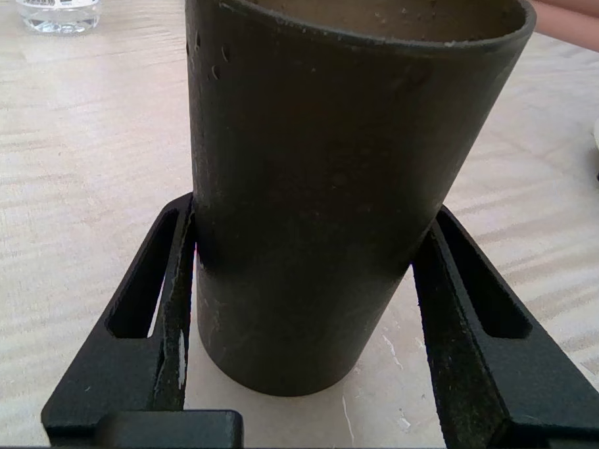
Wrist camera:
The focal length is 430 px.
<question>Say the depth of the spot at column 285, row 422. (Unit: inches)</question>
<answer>Seen from the camera, the spot at column 285, row 422 lies at a depth of 5.0 in.</answer>
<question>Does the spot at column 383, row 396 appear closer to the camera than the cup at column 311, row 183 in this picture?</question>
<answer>No</answer>
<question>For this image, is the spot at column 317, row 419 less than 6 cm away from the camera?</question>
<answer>No</answer>
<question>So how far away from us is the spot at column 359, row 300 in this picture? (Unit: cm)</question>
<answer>From the viewpoint of this photo, the spot at column 359, row 300 is 10.7 cm away.</answer>
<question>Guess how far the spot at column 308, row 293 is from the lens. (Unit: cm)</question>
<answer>The range from the camera to the spot at column 308, row 293 is 10.1 cm.</answer>
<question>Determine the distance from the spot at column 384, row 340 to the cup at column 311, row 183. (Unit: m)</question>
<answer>Taking depth into account, the spot at column 384, row 340 and the cup at column 311, row 183 are 0.091 m apart.</answer>
